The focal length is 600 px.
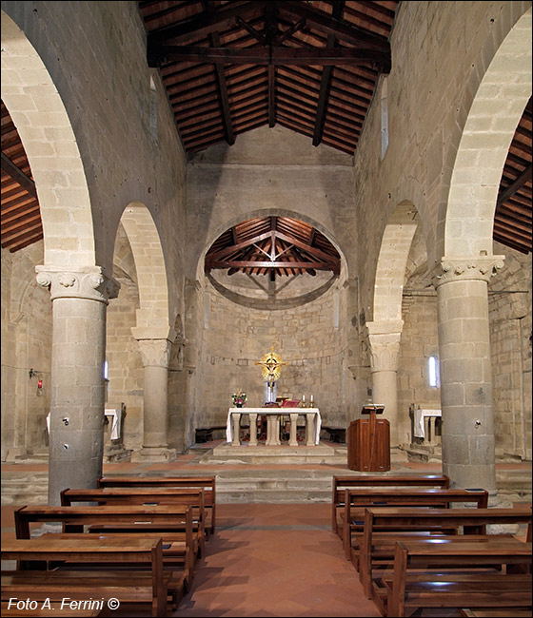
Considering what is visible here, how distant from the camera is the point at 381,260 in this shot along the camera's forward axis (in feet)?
42.5

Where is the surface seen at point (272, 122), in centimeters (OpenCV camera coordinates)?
(17, -515, 1659)

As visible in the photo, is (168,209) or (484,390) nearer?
(484,390)

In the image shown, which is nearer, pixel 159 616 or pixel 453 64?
pixel 159 616

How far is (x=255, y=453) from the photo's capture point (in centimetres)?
1209

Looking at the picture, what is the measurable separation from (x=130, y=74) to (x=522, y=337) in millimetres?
9998

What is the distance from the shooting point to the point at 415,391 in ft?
54.9

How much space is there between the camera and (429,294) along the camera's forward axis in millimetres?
17016

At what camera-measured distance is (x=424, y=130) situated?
9367 millimetres

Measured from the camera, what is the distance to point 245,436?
16.7m

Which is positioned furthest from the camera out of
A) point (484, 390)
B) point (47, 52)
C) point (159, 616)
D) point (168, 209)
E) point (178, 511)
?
point (168, 209)

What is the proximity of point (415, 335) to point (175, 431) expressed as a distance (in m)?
7.13

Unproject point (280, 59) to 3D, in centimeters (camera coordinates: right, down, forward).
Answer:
(28, -503, 1214)

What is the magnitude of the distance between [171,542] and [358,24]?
10430 millimetres

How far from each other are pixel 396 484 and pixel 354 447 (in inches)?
150

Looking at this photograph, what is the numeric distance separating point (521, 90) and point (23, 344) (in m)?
11.6

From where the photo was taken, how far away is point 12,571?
415 centimetres

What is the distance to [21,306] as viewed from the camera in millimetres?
13773

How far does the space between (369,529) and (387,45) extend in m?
10.2

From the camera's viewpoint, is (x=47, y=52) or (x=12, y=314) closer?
(x=47, y=52)

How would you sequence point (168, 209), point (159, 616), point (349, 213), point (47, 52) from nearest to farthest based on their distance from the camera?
point (159, 616) → point (47, 52) → point (168, 209) → point (349, 213)

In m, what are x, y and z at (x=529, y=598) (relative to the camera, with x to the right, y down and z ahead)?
(1.66, 1.83, 3.80)

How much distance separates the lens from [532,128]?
933cm
